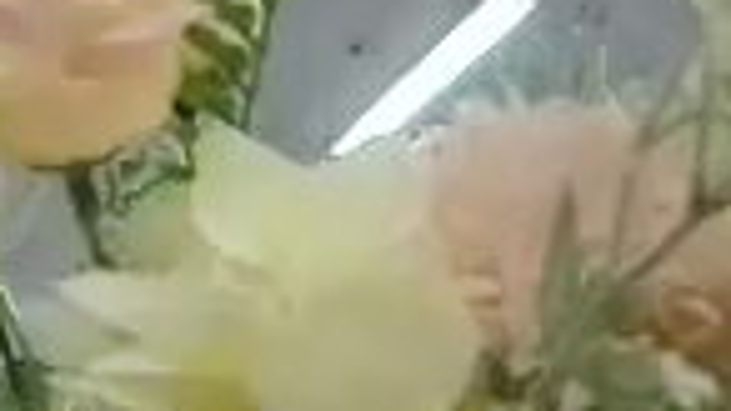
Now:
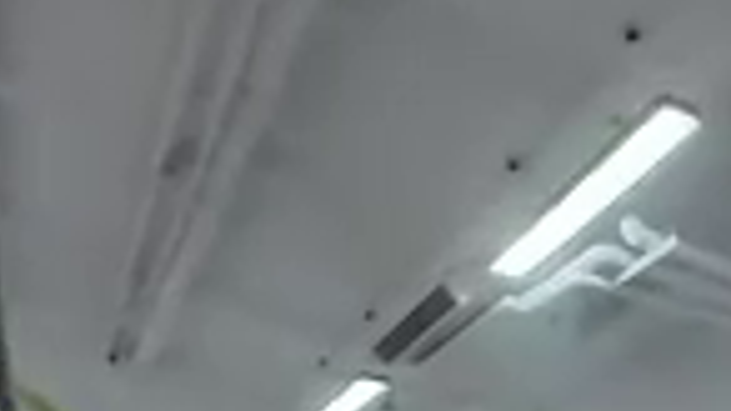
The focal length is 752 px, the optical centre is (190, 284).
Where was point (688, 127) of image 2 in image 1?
[525, 8]
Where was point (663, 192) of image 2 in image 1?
[498, 75]
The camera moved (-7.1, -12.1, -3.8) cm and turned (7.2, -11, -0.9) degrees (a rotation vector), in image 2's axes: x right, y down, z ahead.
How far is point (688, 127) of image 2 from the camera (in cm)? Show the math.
In image 1: (525, 8)
Lens distortion: too large to triangulate
Depth by eye ≈ 232.2 cm
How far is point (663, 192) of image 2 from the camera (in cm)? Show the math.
In image 1: (498, 75)
Lens distortion: too large to triangulate
Depth by eye ≈ 327.6 cm
